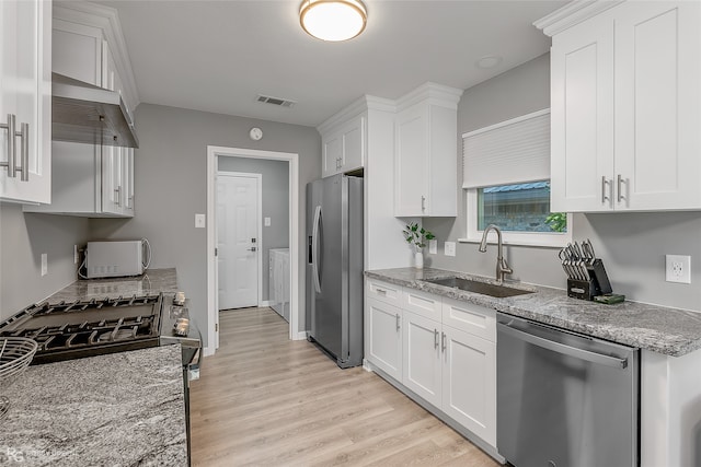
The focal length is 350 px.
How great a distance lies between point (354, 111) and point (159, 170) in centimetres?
190

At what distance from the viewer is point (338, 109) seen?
11.3 feet

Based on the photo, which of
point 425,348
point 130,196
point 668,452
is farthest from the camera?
point 130,196

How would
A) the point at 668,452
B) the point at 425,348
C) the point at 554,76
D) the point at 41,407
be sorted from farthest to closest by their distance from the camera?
1. the point at 425,348
2. the point at 554,76
3. the point at 668,452
4. the point at 41,407

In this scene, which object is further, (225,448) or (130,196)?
(130,196)

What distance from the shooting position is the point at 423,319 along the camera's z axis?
2.43 metres

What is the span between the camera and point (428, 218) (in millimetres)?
3350

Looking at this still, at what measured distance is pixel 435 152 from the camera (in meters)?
2.92

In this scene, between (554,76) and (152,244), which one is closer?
(554,76)

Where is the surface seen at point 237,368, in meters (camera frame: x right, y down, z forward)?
(-1.01, 1.20, 3.15)

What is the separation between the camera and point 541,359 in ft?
5.28

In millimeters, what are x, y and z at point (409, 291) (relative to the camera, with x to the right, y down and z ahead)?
(427, 423, 2586)

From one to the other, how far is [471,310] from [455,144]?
1.54 meters

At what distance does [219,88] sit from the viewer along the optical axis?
2879mm

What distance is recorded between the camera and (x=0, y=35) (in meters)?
0.73

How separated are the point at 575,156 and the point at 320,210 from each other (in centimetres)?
224

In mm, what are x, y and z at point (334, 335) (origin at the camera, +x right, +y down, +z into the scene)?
(-148, 948, 3299)

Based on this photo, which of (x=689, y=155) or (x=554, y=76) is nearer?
(x=689, y=155)

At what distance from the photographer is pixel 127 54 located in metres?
2.28

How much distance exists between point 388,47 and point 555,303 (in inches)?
70.3

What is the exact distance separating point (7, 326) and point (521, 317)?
2.18 meters

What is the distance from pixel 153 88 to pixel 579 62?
9.76ft

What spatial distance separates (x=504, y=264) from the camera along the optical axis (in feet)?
8.24
